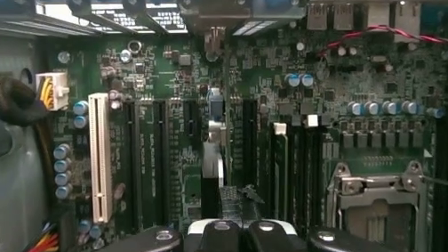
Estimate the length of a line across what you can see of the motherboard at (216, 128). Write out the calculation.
Actual span ≈ 27.3 cm
Edge pixels: (53, 127), (435, 130)
Span in pixels = √((435 - 53)² + (130 - 127)²) = 382 px
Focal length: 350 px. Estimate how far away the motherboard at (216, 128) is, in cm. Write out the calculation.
Depth = focal length × actual span / span in pixels = 350 × 27.3 / 382 = 25.0 cm
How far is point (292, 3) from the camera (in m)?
0.13
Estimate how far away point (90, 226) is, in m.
0.24
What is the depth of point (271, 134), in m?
0.25
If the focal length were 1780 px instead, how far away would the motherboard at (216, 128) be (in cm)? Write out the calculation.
Depth = focal length × actual span / span in pixels = 1780 × 27.3 / 382 = 127.2 cm
